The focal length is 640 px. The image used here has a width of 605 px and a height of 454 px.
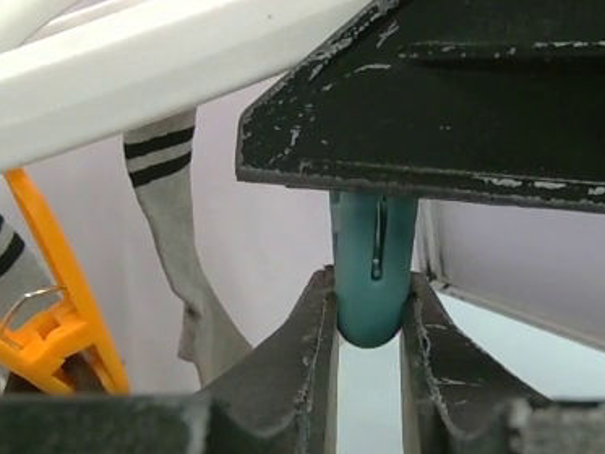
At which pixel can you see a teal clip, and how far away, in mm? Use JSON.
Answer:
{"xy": [373, 274], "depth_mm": 123}

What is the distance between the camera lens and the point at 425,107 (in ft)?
0.358

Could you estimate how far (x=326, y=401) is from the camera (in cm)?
8.4

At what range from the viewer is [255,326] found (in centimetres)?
74.8

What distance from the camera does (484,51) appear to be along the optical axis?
10.4 centimetres

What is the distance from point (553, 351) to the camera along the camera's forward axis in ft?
2.320

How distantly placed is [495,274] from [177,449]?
85.1cm

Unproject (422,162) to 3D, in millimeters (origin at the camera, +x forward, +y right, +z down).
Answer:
(109, 21, -11)

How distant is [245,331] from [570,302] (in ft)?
1.309

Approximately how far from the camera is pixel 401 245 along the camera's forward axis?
123mm

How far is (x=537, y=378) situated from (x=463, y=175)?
2.088 ft

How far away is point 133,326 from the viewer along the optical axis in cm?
64.0

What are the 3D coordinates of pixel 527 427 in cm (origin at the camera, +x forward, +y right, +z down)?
(3.5, 1.3, 1.1)

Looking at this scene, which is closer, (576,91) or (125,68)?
(576,91)

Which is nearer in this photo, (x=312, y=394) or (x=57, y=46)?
(x=312, y=394)

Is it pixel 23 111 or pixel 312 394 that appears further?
pixel 23 111

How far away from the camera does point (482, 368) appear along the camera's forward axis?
88mm

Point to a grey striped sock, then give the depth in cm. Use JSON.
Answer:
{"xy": [172, 222], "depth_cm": 42.4}

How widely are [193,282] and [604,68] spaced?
373 mm
